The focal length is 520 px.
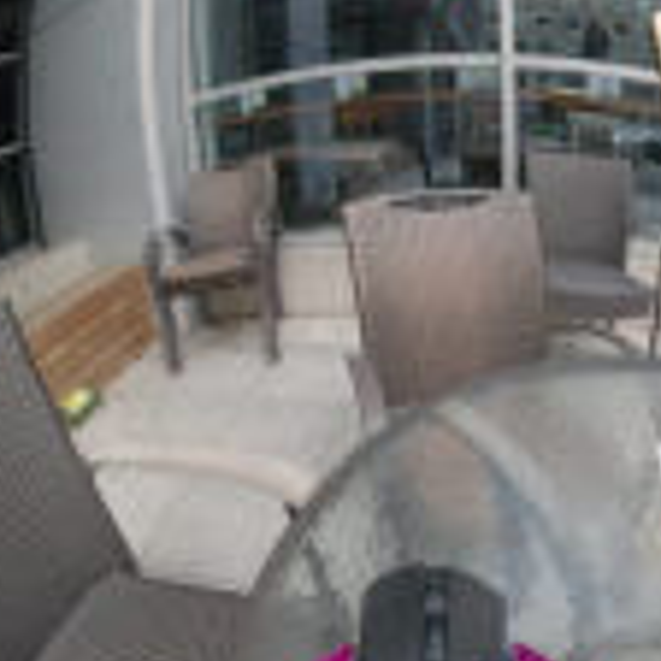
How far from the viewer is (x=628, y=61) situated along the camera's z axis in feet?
6.796

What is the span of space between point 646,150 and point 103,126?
9.944 ft

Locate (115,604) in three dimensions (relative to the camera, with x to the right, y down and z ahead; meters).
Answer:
(-0.419, 0.462, 0.788)

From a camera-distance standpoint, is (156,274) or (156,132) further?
(156,132)

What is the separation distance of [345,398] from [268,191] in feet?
4.070

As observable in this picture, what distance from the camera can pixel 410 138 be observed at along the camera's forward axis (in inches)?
107.94

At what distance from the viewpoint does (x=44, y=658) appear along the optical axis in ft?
2.243

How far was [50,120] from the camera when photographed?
276.6 cm

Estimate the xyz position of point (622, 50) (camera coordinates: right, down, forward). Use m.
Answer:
(1.355, -1.573, 2.057)

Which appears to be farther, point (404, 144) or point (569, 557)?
point (404, 144)

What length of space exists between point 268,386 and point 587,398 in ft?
6.174

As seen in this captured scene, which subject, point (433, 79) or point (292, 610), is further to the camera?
point (433, 79)

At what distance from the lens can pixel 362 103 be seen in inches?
108.40

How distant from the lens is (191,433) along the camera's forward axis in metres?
2.082

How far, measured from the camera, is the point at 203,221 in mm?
2835

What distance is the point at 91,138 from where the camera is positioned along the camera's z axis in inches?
107.26

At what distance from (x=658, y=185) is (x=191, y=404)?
8.730 feet

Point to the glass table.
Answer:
(652, 475)
